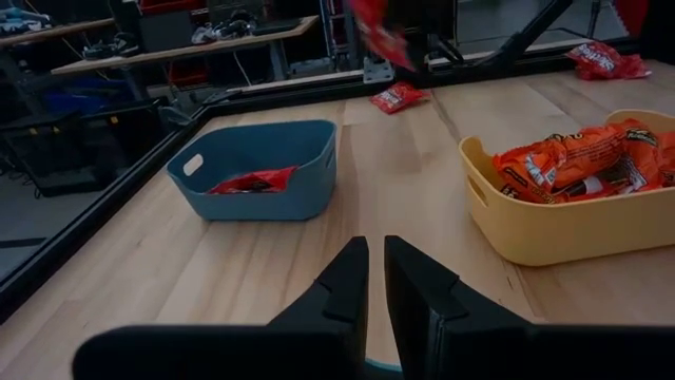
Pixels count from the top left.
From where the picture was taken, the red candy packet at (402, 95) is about 0.523 m away.
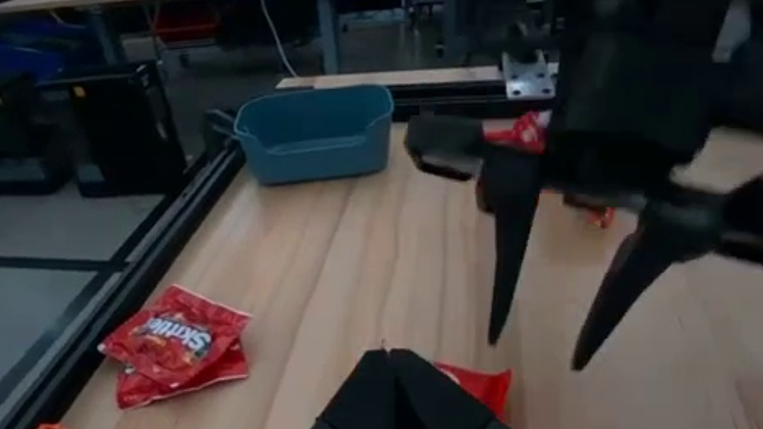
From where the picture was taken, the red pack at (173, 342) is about 0.339 m away.
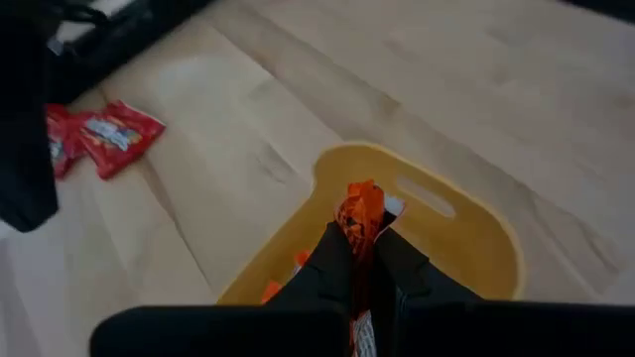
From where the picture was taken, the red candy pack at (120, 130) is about 0.285 m away.
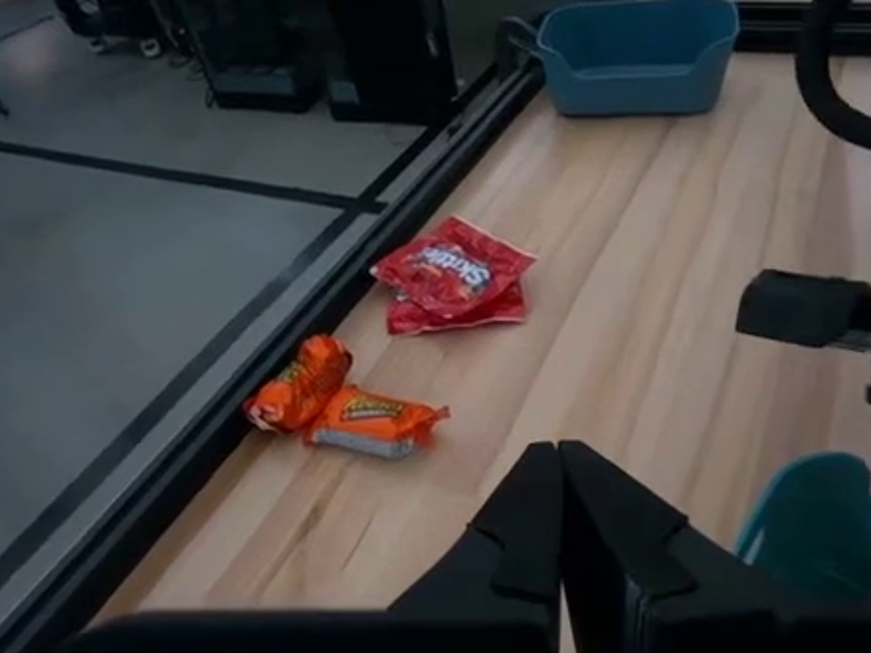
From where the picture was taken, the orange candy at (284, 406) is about 0.322 m away.
